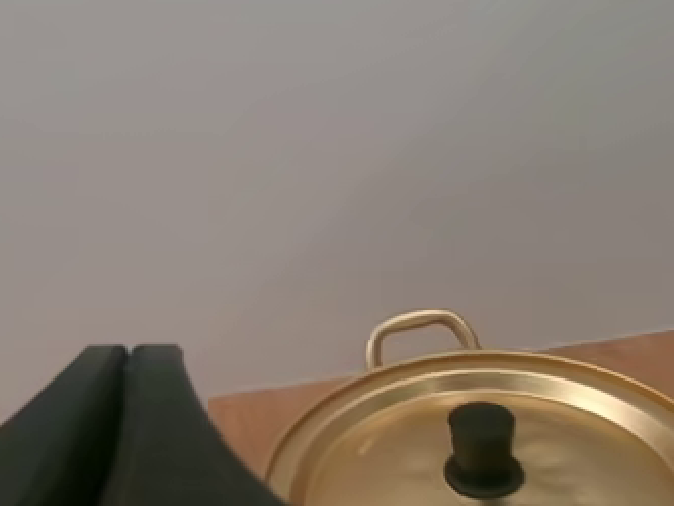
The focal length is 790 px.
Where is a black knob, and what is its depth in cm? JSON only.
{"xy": [484, 472], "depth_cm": 27.7}
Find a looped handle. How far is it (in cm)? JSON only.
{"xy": [432, 316], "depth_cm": 37.7}
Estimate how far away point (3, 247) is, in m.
0.484
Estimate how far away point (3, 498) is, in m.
0.074
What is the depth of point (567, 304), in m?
0.487
